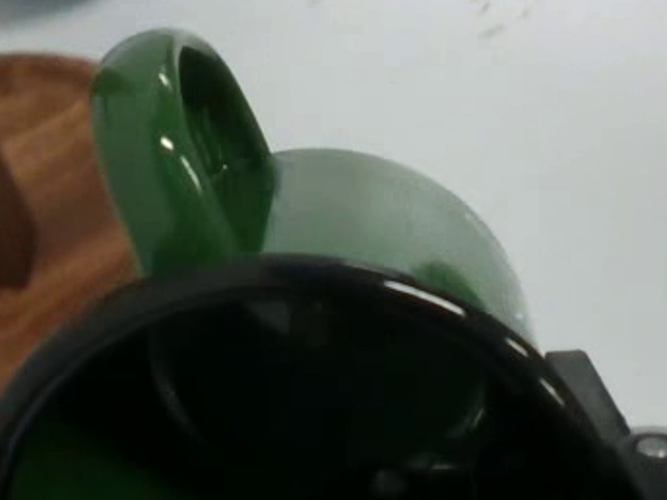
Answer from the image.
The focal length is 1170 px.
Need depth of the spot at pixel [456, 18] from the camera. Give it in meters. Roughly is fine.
The camera is 0.43 m from the spot at pixel [456, 18].
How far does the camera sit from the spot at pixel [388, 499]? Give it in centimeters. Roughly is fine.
14 cm from the camera.
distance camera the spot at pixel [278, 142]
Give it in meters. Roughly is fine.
Roughly 0.40 m.
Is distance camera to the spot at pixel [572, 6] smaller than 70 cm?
Yes.
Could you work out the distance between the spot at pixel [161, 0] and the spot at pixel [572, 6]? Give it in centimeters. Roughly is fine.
Around 15 cm, point to point.
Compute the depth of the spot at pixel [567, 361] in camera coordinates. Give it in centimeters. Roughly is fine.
Roughly 18 cm from the viewpoint.
